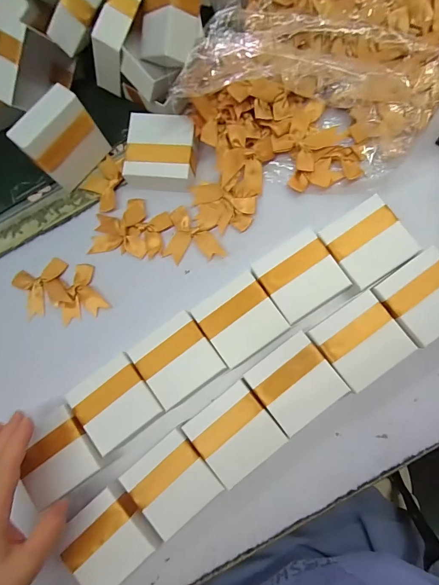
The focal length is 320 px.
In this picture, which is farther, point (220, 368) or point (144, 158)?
point (144, 158)

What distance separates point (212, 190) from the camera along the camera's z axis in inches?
13.92

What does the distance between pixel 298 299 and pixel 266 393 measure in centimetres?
9.2

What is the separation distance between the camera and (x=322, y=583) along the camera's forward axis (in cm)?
22.6

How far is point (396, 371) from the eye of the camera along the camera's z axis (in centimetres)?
29.7

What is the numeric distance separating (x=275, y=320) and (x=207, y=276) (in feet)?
0.282

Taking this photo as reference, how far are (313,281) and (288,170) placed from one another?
0.137 meters

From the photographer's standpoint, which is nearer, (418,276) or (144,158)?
(418,276)

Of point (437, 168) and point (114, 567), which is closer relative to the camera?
point (114, 567)

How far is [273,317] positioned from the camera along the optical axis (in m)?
0.302

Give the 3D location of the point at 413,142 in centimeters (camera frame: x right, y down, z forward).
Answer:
(19.5, -14.9, 32.7)

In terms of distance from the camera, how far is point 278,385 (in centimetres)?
28.8

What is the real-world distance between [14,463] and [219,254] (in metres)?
0.255

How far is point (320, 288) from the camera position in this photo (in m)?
0.301

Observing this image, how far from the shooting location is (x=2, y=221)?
15.54 inches

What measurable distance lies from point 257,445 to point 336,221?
224 millimetres

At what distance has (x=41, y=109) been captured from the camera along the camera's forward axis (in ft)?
1.057

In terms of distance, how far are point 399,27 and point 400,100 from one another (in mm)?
62

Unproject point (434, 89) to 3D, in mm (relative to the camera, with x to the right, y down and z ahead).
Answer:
(207, -194, 317)

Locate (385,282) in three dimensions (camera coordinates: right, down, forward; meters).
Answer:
(0.153, -0.009, 0.292)

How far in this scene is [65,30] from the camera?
0.347 metres
